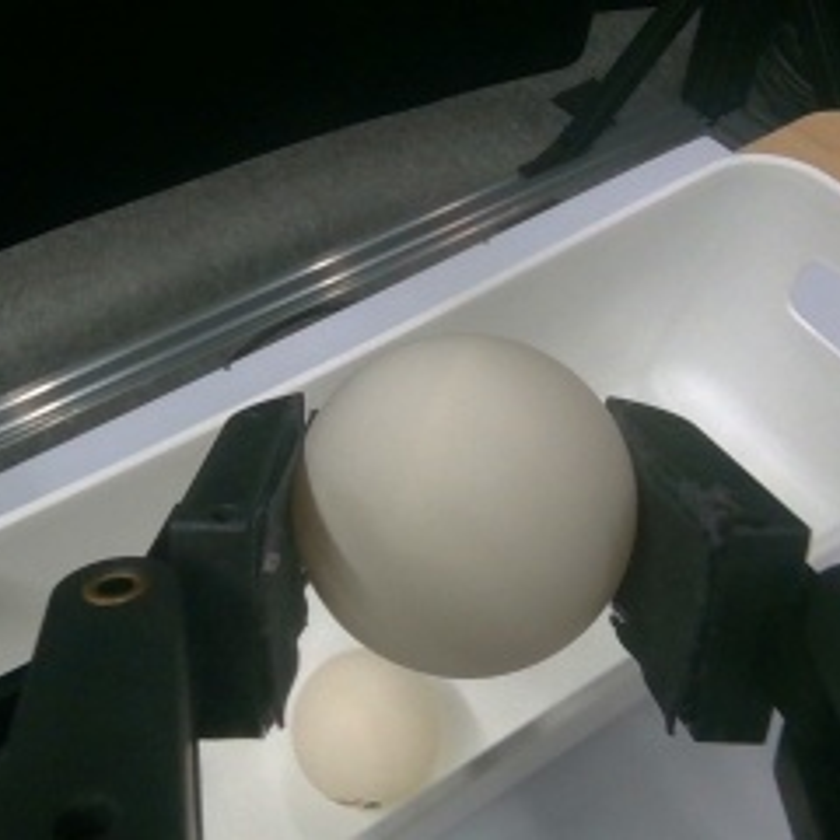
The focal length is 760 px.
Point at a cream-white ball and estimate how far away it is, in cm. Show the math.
Pixel: (463, 498)
Edges: (463, 337), (463, 673)
Apparent span = 673 - 337 = 336 px
True span ≈ 3.8 cm
Distance = focal length × true span / apparent span = 760 × 3.8 / 336 = 8.6 cm
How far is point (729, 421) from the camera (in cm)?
26.3
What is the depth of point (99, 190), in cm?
111.5
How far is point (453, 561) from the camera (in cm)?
8.0
